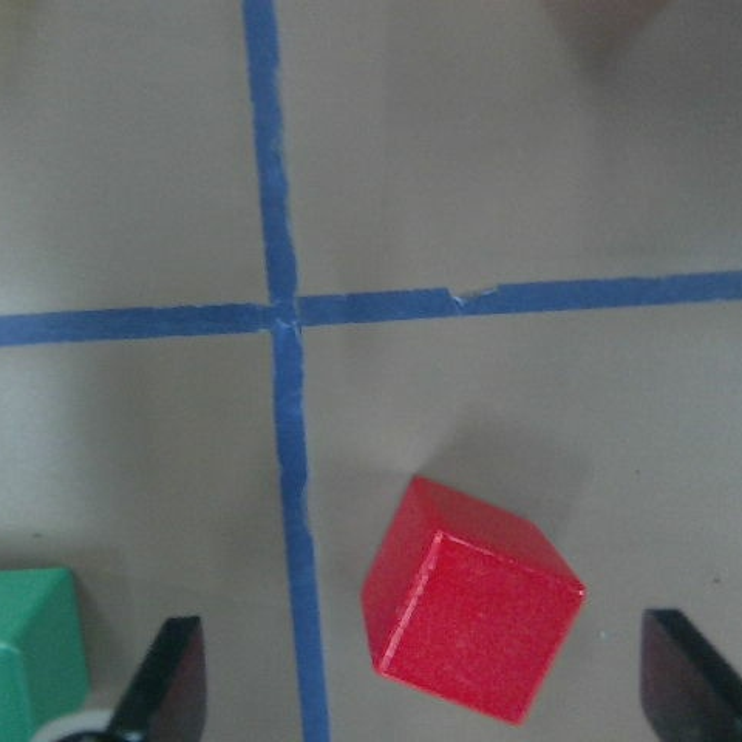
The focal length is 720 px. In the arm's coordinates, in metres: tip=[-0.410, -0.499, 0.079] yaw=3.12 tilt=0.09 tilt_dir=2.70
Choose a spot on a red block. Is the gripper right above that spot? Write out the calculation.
Red block: at (472, 599)
Where the gripper would land: (376, 499)
Error right in the image: about 0.022 m
Error up in the image: about -0.017 m
Image right, in the arm's axes = (cos(yaw), sin(yaw)) = (cos(3.12), sin(3.12)) = (-1.000, 0.022)
Image up, in the arm's axes = (-sin(yaw), cos(yaw)) = (-0.022, -1.000)
Move = error right * image right + error up * image up = 0.022 * (-1.000, 0.022) + (-0.017) * (-0.022, -1.000) = (-0.022, 0.017) m
Target = tip + move = (-0.410, -0.499) + (-0.022, 0.017) = (-0.432, -0.482) m
Distance to move = sqrt((-0.022)^2 + 0.017^2) = 0.028 m
Lined up (within 0.02 m)? 0.028 >= 0.02, so no
